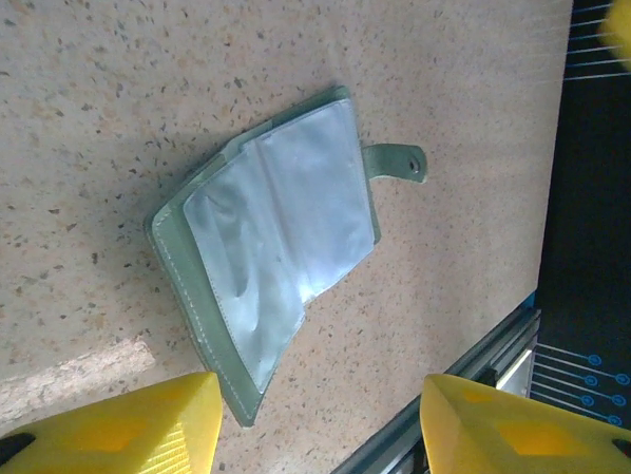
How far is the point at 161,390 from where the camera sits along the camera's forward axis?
0.260 ft

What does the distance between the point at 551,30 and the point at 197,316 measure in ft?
1.89

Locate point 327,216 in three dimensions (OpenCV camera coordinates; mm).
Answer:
(7, -11, 225)

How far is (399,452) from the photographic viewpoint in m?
0.37

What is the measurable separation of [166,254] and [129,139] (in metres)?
0.05

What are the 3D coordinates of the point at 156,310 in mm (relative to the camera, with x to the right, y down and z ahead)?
(-67, 31, 173)

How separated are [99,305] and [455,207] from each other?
31.2 cm

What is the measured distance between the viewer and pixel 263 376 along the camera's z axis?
0.605 ft

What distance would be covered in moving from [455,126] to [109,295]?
0.30 meters

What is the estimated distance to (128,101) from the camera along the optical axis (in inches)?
6.00

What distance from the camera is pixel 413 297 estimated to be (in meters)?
0.34

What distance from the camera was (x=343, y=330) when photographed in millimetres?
275

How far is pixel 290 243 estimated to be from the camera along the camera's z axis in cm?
20.8

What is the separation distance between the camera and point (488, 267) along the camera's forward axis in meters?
0.47

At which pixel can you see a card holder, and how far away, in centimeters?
(273, 244), 19.7 centimeters

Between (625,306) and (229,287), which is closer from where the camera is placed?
(229,287)

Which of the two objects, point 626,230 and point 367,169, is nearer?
point 367,169

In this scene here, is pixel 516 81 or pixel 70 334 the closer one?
pixel 70 334
